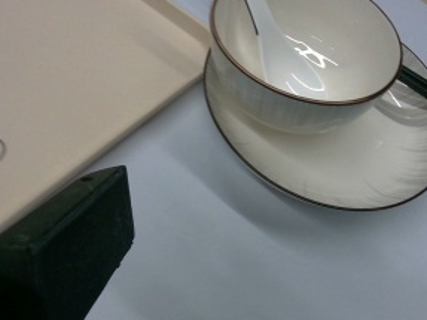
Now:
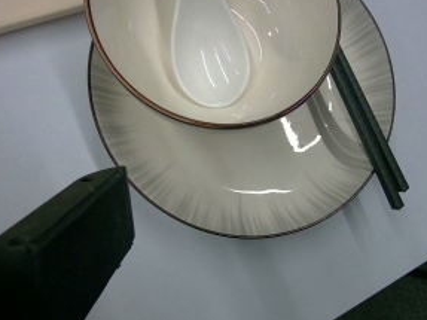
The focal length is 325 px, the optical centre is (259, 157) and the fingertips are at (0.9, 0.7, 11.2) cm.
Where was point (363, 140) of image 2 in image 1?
out of view
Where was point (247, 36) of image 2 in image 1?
[318, 71]
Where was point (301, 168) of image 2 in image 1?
[392, 146]
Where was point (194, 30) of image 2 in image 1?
[275, 64]
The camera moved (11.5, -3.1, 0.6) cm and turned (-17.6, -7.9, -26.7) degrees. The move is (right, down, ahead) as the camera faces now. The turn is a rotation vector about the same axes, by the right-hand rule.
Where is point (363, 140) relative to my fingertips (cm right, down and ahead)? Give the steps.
Match in image 1: out of view, so can't triangulate
Estimated depth ≈ 20.6 cm
Right of the camera = (x - centre x) · depth / focal length = (363 - 259) · 20.6 / 325 = 6.6 cm
Down from the camera = (y - centre y) · depth / focal length = (140 - 157) · 20.6 / 325 = -1.1 cm
From the fingertips = (right, down, depth) - fingertips = (6.6, -1.1, 20.6) - (0.9, 0.7, 11.2) = (5.7, -1.8, 9.4) cm
Between the fingers? no
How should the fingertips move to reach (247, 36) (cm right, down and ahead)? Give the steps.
Match in image 1: (318, 71)
Lens distortion: small
With the camera's turn undone = (318, 71) rotated by (17.6, 7.9, 26.7) degrees = (440, 4)
Disparity in x = 440 - 247 = 193 px
Pixels from centre = 440 - 259 = 181 px
Depth = (focal length · move right - pixels from centre · move ahead) / disparity = (325 · 11.5 - 181 · 0.6) / 193 = (3737.5 - 108.6) / 193 = 3628.9 / 193 = 18.8 cm
Right of the camera = (x - centre x) · depth / focal length = (247 - 259) · 18.8 / 325 = -0.7 cm
Down from the camera = (y - centre y) · depth / focal length = (36 - 157) · 18.8 / 325 = -7.0 cm
From the fingertips = (right, down, depth) - fingertips = (-0.7, -7.0, 18.8) - (0.9, 0.7, 11.2) = (-1.6, -7.7, 7.6) cm
Between the fingers? no
